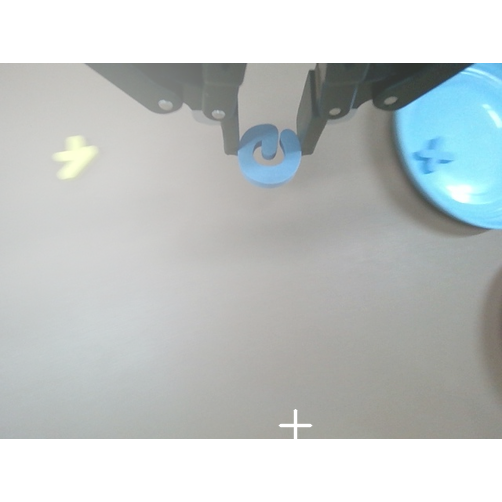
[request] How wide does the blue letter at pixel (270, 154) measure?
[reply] 3.1 centimetres
